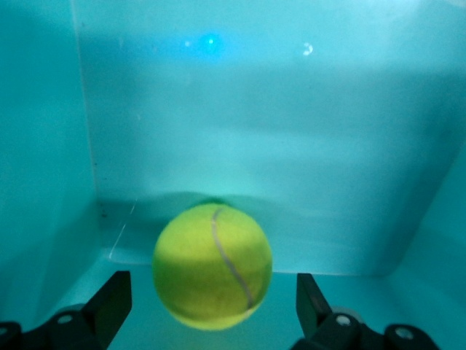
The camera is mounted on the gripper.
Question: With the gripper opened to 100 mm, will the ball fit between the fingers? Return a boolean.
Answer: True

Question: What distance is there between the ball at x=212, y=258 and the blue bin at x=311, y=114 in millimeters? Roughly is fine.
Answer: 100 mm.

